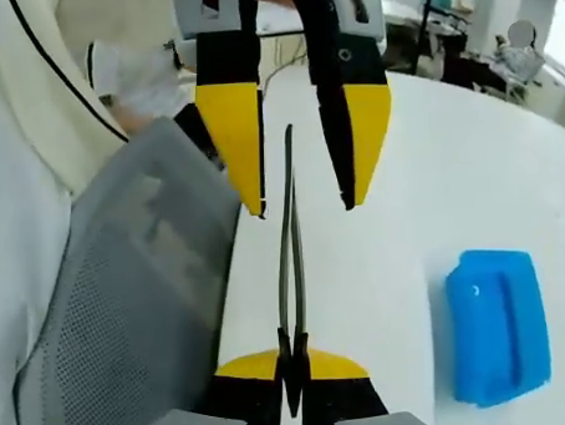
Q1. Of the point at (495, 85) and the point at (402, 40), which lies nearer to the camera?
A1. The point at (495, 85)

Q2. Estimate the depth separation of the point at (156, 106) relative to the point at (308, 264).
A2. 45.4 centimeters

Q3. checking depth order, the point at (229, 377) or the point at (459, 51) nearer the camera?
A3. The point at (229, 377)

Q4. Measure the straight-line distance from the point at (495, 85) to the point at (229, 377).
A4. 235.3 centimeters

